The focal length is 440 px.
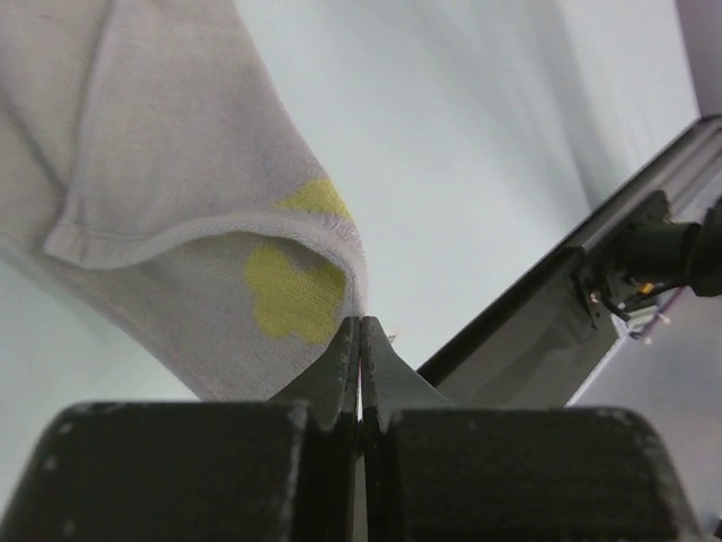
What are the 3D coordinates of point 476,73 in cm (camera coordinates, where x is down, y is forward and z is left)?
(-15.9, 35.8, -9.5)

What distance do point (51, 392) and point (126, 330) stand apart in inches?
1.71

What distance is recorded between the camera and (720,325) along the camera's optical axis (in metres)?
0.624

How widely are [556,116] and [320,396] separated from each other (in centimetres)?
42.1

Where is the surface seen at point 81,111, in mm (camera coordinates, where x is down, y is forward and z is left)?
(-75, 211, 134)

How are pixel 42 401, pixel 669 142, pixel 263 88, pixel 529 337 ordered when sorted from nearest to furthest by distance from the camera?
pixel 42 401, pixel 263 88, pixel 529 337, pixel 669 142

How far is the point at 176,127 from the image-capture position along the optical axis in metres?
0.230

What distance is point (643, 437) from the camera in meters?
0.033

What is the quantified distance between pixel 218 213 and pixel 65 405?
0.391 ft

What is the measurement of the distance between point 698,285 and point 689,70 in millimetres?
334

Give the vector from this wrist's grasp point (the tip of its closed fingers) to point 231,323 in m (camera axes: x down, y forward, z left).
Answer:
(0.009, 0.063, 0.060)

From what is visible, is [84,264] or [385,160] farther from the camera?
[385,160]

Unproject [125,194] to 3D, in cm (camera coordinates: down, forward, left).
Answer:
(-3.7, 22.0, 11.7)

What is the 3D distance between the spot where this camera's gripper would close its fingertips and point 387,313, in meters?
0.167

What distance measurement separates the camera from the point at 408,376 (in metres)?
0.093

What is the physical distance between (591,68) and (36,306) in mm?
507

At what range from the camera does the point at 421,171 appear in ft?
1.079

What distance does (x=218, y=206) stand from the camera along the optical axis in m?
0.226

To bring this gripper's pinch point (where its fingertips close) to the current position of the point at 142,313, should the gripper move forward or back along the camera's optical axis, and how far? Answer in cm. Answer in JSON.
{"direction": "forward", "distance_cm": 7.1}

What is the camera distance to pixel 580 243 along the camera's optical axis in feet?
1.440

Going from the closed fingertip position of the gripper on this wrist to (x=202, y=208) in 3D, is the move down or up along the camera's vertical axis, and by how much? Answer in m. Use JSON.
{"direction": "up", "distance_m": 0.048}

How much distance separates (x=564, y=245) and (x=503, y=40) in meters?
0.197

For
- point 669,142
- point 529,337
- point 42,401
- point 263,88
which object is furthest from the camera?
point 669,142

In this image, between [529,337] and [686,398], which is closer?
[529,337]

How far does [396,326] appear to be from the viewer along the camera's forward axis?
0.319 metres

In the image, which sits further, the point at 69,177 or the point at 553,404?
the point at 553,404

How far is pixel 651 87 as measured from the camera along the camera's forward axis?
0.511 metres
